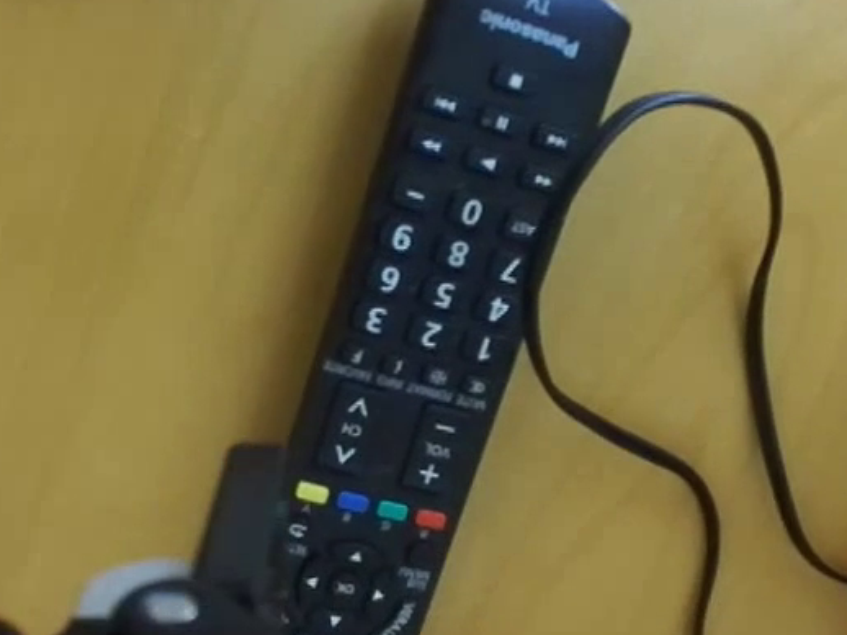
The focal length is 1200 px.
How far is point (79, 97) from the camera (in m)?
0.290
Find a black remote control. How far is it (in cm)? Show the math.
Pixel: (517, 51)
Opposite edges: (341, 283), (519, 339)
Size in the image = sqrt((519 - 341)**2 + (339 - 283)**2) = 187 px
Real size ~ 4.8 cm
Depth = focal length * real size / size in the image = 1200 * 4.8 / 187 = 30.8 cm
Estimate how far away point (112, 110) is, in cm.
29.2
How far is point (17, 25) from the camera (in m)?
0.282
